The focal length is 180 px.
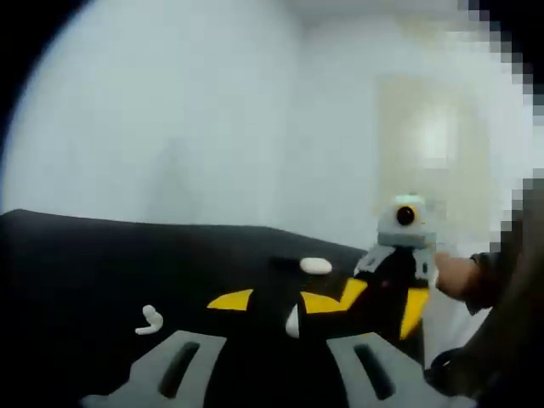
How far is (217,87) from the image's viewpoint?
1.879ft

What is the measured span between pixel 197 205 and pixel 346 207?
62.1 cm

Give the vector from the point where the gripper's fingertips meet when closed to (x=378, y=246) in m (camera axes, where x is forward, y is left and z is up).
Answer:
(0.080, -0.134, 0.002)

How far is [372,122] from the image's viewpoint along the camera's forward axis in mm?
677

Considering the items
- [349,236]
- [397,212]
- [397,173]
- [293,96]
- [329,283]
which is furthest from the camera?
[293,96]

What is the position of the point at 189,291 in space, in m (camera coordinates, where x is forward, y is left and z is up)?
(0.186, 0.107, -0.101)

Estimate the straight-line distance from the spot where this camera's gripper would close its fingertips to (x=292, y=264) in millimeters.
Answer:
239

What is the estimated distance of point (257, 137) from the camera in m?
0.795

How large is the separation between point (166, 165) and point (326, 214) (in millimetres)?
695

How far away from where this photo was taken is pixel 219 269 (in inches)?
10.85

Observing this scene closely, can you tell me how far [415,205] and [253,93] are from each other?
821mm

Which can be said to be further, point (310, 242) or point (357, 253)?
point (310, 242)

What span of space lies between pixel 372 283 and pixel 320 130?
2.738 ft

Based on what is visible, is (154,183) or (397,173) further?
(397,173)

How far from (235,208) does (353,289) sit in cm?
68.5

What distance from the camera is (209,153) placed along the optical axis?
63.2 cm

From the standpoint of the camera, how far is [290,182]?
92.6 centimetres

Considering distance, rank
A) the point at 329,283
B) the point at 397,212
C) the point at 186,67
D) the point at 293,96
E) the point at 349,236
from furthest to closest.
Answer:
the point at 293,96 > the point at 349,236 > the point at 186,67 > the point at 329,283 > the point at 397,212

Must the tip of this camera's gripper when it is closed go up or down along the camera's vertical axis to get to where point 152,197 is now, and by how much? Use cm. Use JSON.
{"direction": "up", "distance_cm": 8.9}

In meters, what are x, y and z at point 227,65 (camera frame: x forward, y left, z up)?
(0.567, 0.215, 0.621)

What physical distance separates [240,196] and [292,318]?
2.188 feet

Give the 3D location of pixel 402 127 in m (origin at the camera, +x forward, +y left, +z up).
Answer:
(0.595, -0.554, 0.361)

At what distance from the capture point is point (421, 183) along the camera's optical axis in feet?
1.839

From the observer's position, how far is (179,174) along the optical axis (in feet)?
1.820

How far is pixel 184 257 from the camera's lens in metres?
0.286

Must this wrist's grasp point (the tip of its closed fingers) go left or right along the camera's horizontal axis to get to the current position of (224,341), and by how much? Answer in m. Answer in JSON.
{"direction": "left", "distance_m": 0.018}

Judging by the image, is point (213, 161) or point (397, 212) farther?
point (213, 161)
